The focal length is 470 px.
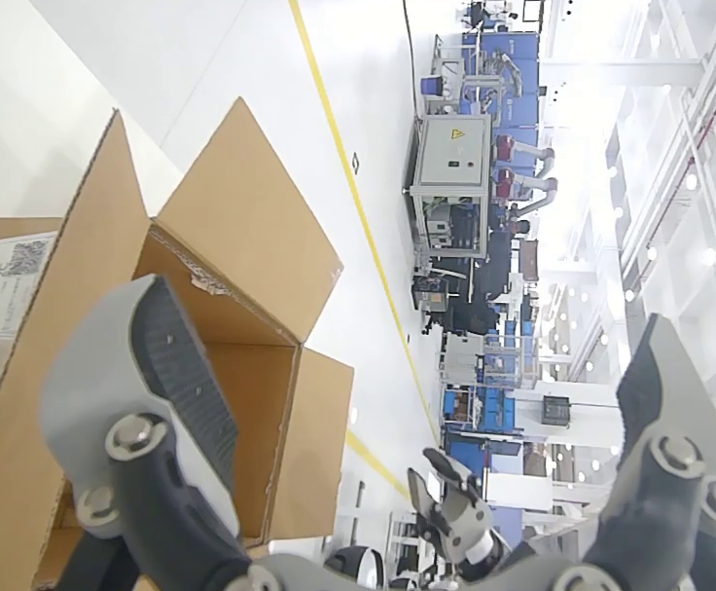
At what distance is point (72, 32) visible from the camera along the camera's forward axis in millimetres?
1174

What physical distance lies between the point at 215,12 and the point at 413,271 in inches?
161.18

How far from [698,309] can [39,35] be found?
21.683 feet

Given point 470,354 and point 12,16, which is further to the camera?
point 470,354

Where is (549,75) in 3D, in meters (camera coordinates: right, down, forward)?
(2.574, -2.996, 5.963)

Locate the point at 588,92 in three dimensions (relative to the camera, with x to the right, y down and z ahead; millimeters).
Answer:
(3288, -2925, 6240)

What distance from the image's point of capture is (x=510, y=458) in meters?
6.759

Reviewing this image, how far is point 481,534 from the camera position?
52.1 cm

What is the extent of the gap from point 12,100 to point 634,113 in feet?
24.002

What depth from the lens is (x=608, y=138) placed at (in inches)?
249.92

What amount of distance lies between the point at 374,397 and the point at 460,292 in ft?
7.776

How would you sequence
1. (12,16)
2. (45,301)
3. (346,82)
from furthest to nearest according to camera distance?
(346,82) > (12,16) > (45,301)

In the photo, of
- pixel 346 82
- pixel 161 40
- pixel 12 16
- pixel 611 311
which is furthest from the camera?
pixel 611 311

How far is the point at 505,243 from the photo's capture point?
5489mm

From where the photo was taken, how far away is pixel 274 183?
445mm

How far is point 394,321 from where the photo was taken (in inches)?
175.39

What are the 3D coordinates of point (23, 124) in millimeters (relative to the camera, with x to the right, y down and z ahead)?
(-286, -147, 427)

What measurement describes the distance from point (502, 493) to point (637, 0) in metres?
6.898

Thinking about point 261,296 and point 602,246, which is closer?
point 261,296

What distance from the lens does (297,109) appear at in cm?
237.9

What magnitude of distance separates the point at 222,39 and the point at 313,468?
66.22 inches

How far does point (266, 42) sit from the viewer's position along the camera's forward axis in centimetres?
204.6
